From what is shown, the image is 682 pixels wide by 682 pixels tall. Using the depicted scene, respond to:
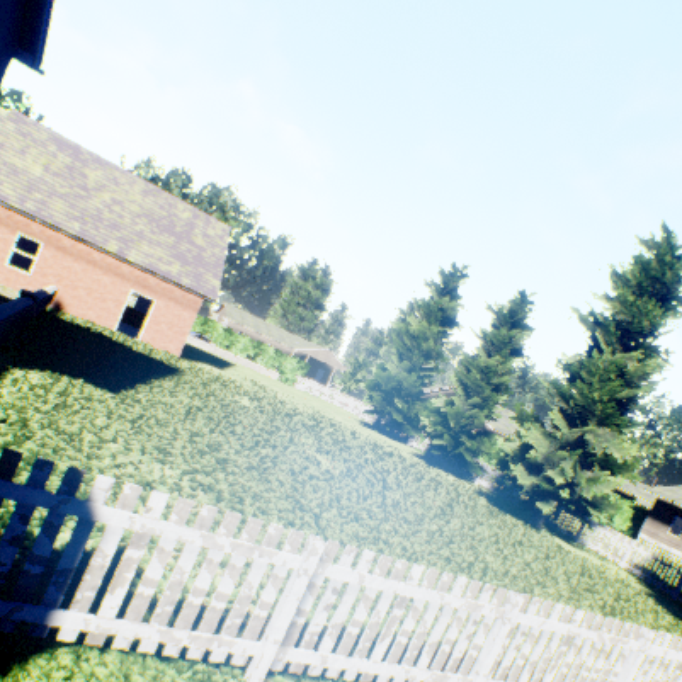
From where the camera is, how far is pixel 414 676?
193 inches

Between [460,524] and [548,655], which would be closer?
[548,655]

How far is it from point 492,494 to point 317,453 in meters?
15.4

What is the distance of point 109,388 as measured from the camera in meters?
13.5

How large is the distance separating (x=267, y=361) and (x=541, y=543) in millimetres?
59265

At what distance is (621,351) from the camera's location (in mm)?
22658

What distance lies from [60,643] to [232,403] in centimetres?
1569

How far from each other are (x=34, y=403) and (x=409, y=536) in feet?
24.5

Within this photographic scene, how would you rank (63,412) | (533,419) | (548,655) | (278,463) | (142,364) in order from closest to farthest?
(548,655) < (63,412) < (278,463) < (142,364) < (533,419)

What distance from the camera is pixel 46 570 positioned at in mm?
4713

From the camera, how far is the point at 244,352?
74077 mm

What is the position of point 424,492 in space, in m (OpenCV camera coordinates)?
(2.89, 5.30, 18.14)

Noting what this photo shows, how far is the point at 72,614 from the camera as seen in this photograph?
3.72m

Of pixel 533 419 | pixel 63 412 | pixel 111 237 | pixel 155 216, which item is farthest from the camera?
pixel 155 216

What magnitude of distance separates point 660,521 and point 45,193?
4683 centimetres

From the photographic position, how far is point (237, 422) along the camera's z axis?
637 inches

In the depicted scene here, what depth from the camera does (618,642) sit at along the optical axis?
19.8 ft

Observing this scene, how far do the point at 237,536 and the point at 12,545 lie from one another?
4.00 m

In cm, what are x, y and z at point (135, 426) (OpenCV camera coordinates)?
(-404, 175, 1085)

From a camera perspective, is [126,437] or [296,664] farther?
[126,437]

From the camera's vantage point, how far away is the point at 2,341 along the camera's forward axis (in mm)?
13330

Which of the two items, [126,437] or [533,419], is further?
[533,419]

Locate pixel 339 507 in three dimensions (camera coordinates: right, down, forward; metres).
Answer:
(-0.03, 3.52, 10.99)
